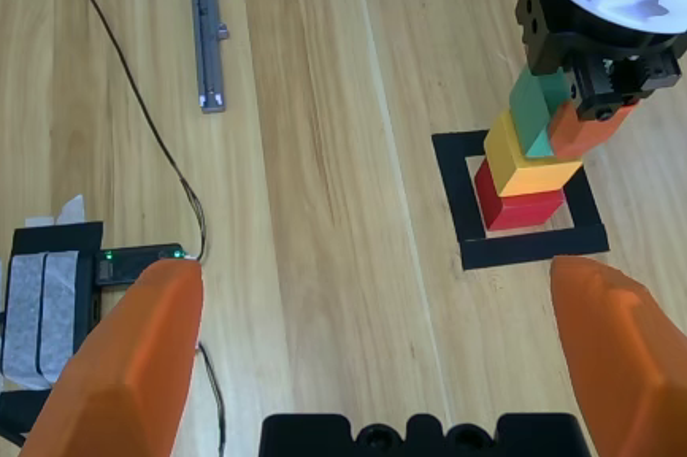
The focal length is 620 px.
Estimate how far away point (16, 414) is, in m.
0.359
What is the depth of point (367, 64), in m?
0.458
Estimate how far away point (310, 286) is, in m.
0.398
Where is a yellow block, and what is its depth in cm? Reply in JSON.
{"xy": [518, 175], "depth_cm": 35.4}
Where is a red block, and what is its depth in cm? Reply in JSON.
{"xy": [518, 211], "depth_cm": 39.2}
